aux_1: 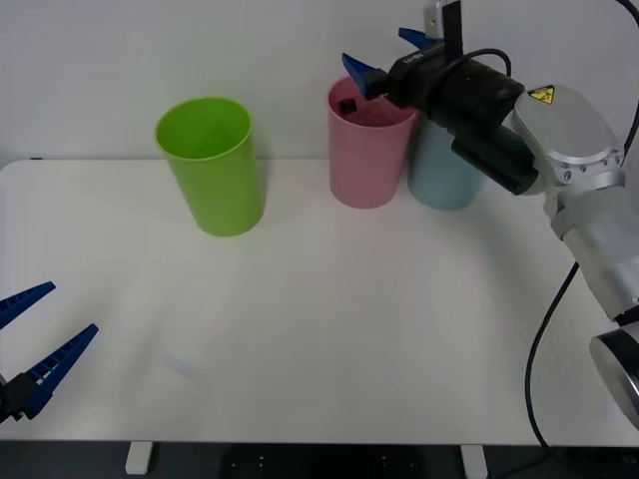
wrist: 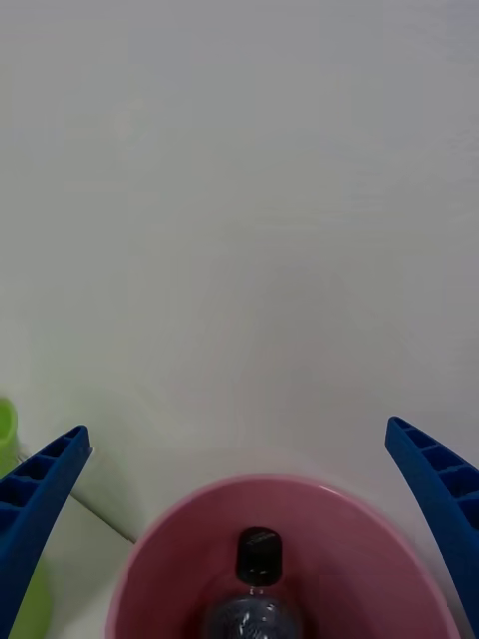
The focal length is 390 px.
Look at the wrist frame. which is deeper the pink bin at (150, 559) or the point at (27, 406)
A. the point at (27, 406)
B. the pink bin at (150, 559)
A
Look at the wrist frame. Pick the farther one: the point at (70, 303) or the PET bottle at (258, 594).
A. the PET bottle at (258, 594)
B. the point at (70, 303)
B
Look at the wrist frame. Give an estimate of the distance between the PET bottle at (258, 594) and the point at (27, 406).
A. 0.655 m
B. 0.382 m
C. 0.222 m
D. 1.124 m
B
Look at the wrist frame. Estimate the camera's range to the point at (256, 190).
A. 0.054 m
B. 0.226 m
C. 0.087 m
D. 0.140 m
B
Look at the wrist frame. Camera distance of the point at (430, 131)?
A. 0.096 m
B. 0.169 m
B
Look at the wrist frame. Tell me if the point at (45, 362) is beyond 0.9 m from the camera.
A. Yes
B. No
B
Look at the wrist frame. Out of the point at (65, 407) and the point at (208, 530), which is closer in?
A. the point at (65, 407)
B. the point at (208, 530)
B
